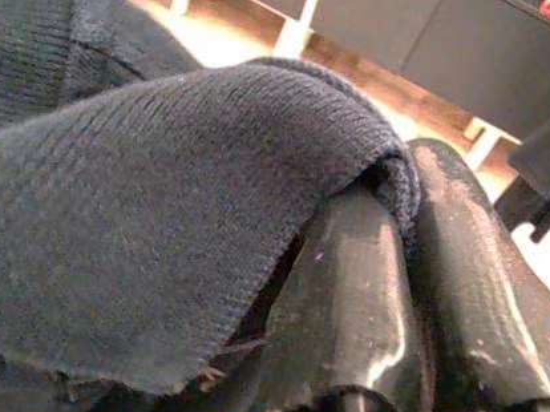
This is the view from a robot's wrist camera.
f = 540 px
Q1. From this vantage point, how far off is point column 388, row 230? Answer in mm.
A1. Approx. 67 mm.

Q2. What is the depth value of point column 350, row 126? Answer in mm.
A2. Approx. 75 mm.

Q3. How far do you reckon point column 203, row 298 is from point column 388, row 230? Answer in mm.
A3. Approx. 32 mm.

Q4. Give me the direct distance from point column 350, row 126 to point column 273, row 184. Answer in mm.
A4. Approx. 14 mm.

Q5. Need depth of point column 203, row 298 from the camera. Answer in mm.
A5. Approx. 83 mm.

